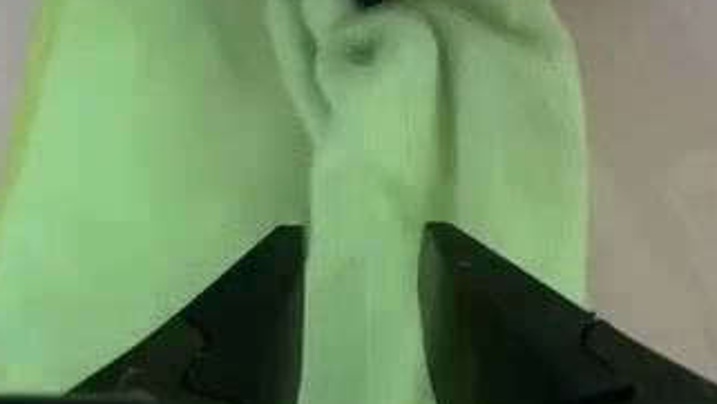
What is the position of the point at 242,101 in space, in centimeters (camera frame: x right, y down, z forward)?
(-3.0, -2.6, 18.2)

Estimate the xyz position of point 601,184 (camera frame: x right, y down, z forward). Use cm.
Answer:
(5.7, -0.5, 17.6)

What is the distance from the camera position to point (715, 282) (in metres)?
0.171

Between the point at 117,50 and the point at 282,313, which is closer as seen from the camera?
the point at 282,313

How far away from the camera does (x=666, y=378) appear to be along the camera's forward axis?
6.6cm

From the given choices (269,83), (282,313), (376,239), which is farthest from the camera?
(269,83)

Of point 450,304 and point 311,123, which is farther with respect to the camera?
point 311,123

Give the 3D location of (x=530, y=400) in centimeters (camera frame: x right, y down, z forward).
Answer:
(1.6, 1.8, 7.1)

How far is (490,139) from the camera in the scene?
160mm

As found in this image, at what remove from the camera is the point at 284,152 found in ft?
0.590

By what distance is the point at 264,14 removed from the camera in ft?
0.607

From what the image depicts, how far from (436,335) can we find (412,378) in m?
0.063

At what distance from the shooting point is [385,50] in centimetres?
16.0

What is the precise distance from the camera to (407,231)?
6.21 inches

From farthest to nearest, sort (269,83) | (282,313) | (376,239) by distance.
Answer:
(269,83), (376,239), (282,313)

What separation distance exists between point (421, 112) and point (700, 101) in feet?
0.231

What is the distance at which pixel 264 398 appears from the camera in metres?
0.065

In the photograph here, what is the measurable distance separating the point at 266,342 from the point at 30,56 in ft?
0.502

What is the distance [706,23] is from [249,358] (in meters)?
0.159

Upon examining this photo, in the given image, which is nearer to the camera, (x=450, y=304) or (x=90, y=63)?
(x=450, y=304)

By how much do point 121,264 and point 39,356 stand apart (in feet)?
0.097

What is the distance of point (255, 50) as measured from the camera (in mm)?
184

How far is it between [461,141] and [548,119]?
0.068 feet
